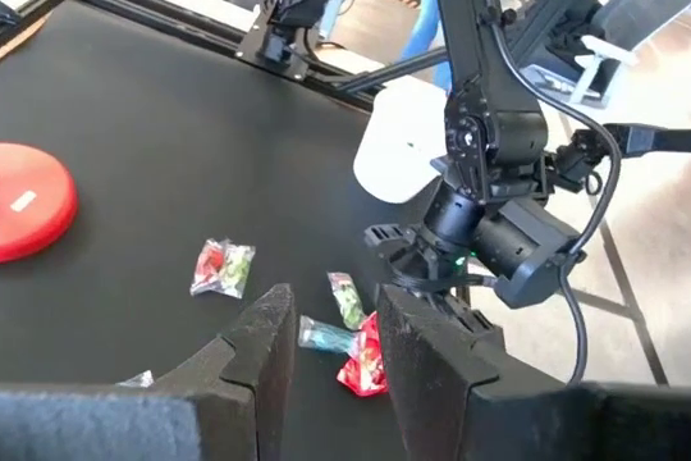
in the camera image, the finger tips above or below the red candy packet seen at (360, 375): Above.
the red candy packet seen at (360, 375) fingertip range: 14.5 inches.
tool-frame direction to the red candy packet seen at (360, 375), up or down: Down.
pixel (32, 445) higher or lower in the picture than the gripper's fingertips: Lower.
